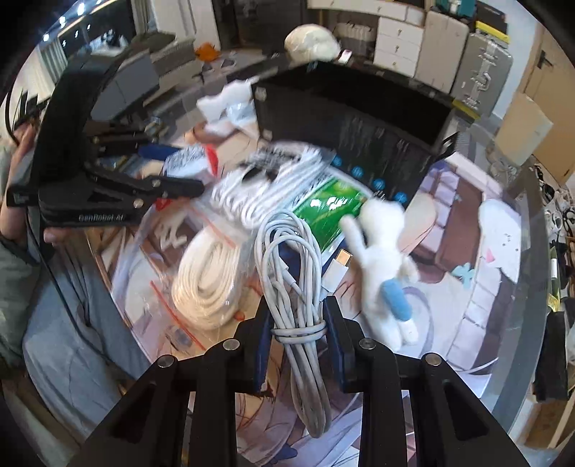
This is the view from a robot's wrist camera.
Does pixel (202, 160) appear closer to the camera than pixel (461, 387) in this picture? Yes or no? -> no
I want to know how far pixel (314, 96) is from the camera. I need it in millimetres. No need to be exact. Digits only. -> 155
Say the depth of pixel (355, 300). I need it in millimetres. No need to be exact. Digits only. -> 159
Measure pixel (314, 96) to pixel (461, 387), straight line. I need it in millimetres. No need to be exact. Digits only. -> 210
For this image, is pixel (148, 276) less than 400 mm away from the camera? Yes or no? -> yes
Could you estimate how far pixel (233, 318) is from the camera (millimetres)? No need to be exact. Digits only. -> 156
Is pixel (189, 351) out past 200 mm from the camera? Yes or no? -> no
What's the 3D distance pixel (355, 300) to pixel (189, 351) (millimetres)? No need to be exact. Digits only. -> 135
